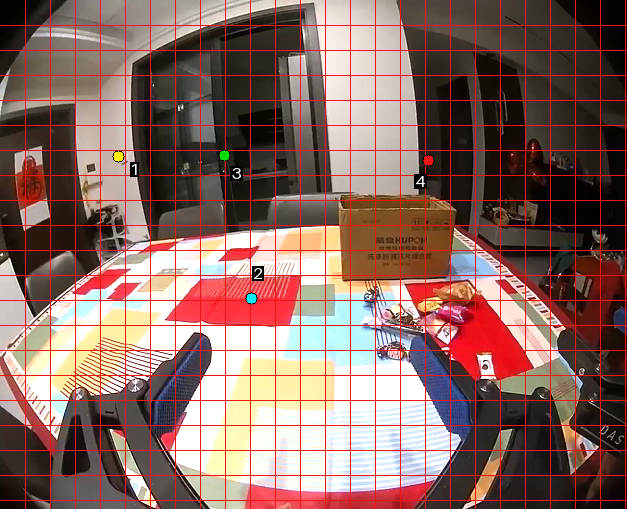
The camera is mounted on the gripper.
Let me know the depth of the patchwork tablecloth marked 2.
It's 1.5 ft away.

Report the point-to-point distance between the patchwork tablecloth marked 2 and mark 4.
~12.1 ft

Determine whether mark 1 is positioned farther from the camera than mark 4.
No

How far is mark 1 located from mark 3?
3.5 ft or so.

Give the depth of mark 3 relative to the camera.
It's roughly 5.0 ft from the lens.

